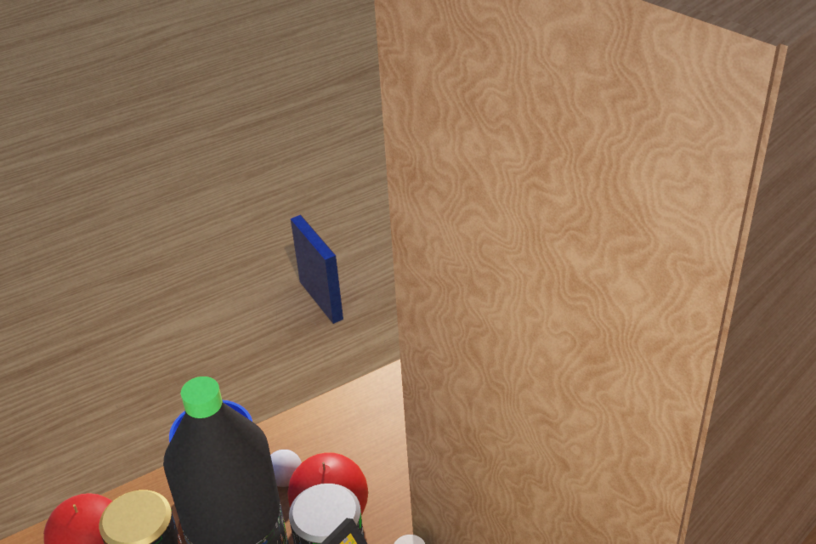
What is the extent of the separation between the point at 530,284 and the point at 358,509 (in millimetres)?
374

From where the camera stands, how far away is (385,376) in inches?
49.96

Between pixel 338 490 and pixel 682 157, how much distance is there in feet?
1.82

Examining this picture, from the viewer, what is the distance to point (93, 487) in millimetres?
2358

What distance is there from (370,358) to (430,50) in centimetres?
200.8

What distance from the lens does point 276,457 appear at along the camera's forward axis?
1.13 metres

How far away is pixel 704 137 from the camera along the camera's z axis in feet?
1.75

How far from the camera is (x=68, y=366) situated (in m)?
2.65

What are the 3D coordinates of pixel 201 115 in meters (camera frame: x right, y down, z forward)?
(-0.680, -0.518, 3.510)

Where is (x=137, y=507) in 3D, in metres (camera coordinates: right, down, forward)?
(-0.251, 0.219, 0.988)

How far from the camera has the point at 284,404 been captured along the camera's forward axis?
8.266 ft

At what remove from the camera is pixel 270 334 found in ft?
8.87

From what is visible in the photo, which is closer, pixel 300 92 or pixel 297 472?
pixel 297 472

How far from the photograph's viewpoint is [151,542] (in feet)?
3.16

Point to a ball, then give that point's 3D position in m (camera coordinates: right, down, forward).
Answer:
(284, 466), at (-0.131, 0.206, 1.126)

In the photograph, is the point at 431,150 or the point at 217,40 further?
the point at 217,40

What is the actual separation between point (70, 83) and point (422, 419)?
3.15m

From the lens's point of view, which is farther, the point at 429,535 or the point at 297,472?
the point at 297,472
